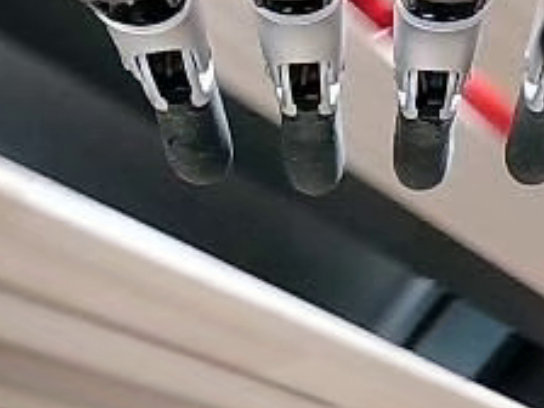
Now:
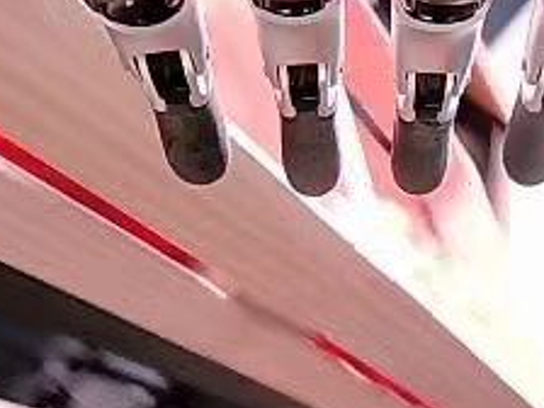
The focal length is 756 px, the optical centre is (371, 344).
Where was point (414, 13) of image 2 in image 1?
on the gripper
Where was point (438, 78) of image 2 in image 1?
on the gripper
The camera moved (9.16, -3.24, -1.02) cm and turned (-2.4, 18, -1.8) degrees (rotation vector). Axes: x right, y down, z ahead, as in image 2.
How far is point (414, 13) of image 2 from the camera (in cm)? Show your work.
Match in image 1: it moves with the camera, so can't triangulate
Estimated depth ≈ 13.8 cm
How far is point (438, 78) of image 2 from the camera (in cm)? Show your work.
Match in image 1: it moves with the camera, so can't triangulate
Estimated depth ≈ 15.2 cm
